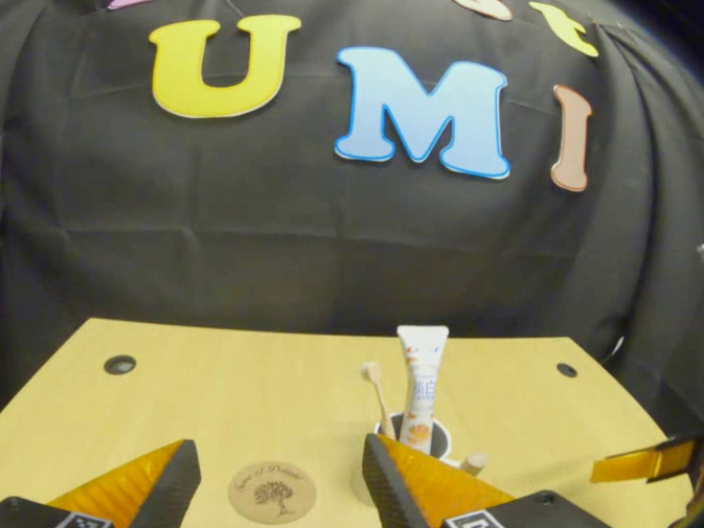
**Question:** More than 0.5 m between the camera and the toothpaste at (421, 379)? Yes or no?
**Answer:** No.

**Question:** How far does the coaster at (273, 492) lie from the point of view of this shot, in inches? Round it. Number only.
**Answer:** 10

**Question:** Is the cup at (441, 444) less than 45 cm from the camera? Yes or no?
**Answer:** Yes.

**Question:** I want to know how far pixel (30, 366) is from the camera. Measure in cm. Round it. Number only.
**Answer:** 63

